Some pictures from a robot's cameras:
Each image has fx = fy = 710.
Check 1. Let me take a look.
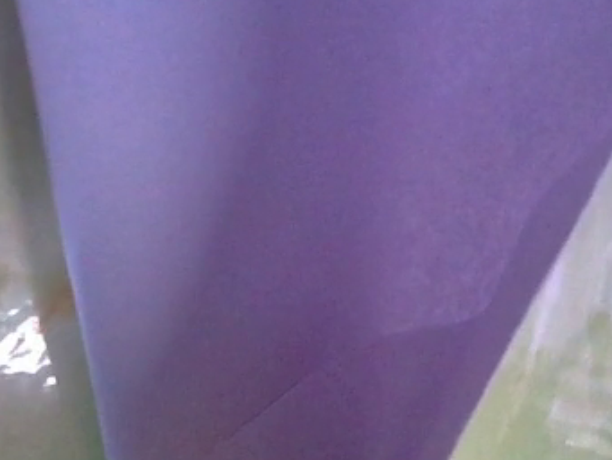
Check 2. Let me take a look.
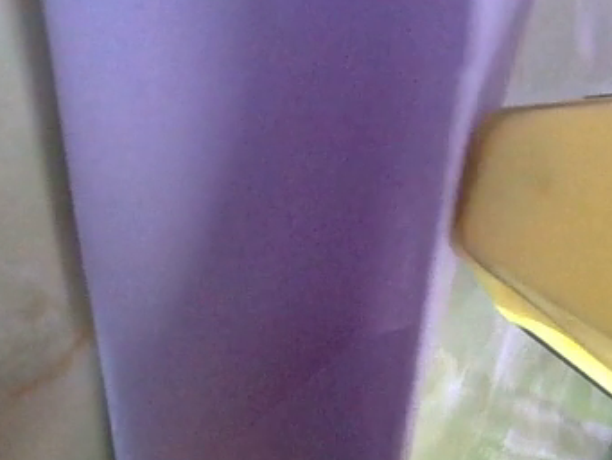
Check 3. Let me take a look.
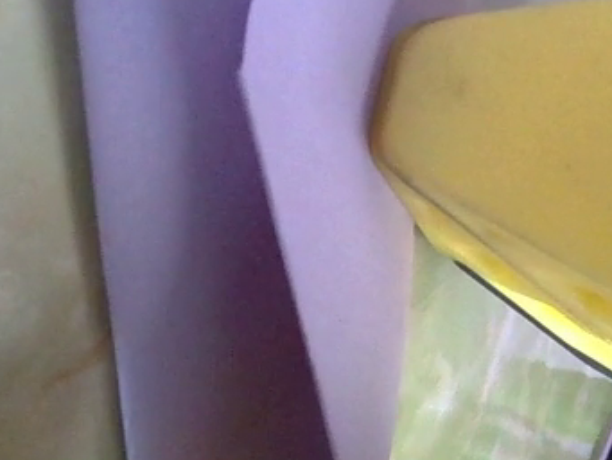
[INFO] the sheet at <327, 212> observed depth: 7cm.
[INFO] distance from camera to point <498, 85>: 7cm.
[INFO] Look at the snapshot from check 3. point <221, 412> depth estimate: 7cm.
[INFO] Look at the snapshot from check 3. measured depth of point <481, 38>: 7cm.
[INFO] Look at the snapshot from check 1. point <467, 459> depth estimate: 13cm.
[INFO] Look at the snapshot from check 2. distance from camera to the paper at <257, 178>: 7cm.
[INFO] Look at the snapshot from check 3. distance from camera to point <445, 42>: 7cm.
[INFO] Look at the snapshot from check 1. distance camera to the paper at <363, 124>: 7cm.
